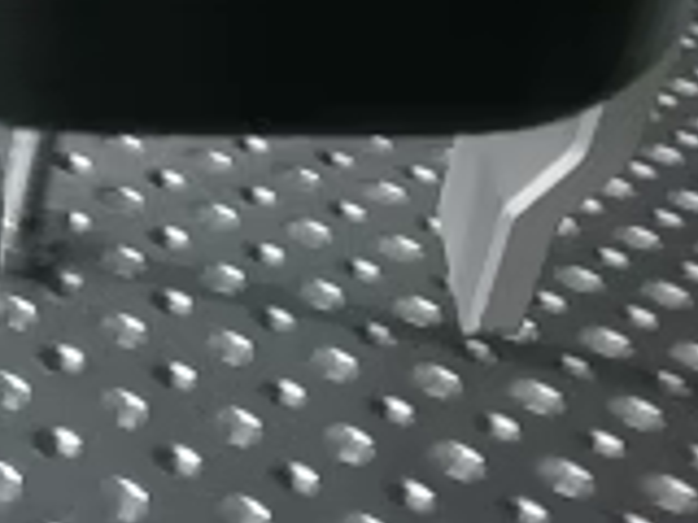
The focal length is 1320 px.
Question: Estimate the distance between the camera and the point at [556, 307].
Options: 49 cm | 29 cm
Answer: 29 cm

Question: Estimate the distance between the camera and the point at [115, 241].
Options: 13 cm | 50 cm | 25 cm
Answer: 25 cm

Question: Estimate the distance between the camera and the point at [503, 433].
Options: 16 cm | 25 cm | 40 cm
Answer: 25 cm

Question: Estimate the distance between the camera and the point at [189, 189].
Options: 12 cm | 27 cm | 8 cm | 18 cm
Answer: 27 cm

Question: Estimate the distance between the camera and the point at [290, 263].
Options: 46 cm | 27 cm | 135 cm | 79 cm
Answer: 27 cm

